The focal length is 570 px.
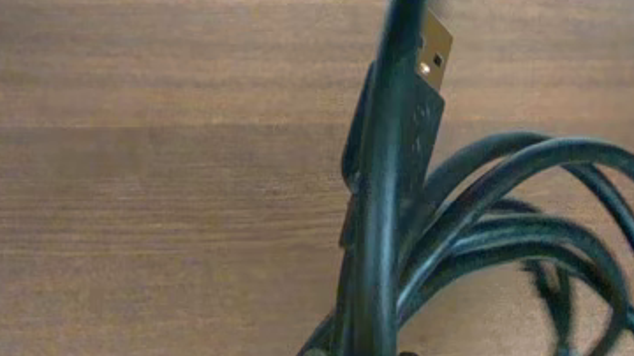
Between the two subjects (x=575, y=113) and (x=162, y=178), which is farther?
(x=575, y=113)

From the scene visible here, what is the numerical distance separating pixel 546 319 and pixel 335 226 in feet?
0.611

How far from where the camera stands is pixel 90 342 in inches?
16.62

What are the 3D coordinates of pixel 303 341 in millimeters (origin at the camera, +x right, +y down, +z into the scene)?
(-9, 122, 429)

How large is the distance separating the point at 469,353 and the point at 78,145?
1.142ft

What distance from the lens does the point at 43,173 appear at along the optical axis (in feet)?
1.520

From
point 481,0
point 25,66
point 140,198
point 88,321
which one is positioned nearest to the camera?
point 88,321

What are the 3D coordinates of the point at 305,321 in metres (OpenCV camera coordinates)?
(-0.008, 0.108, 0.434)

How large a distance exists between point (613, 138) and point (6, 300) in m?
0.515

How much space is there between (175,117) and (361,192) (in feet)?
1.390

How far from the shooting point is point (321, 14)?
529mm

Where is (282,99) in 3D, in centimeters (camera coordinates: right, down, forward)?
(-2.8, -6.7, 49.7)

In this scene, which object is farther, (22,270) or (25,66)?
(25,66)

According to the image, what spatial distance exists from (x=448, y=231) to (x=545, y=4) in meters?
0.522

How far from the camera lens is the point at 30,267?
43.8 centimetres

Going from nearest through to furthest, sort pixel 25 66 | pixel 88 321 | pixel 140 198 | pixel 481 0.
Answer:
pixel 88 321, pixel 140 198, pixel 25 66, pixel 481 0

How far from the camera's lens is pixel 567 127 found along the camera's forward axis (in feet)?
1.652

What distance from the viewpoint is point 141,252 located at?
44.6 centimetres

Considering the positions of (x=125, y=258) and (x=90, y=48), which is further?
(x=90, y=48)

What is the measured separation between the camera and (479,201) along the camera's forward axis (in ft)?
0.353

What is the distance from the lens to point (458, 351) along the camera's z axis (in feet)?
1.417

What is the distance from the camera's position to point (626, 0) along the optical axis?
1.833 feet

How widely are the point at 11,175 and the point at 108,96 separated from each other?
9.5 centimetres
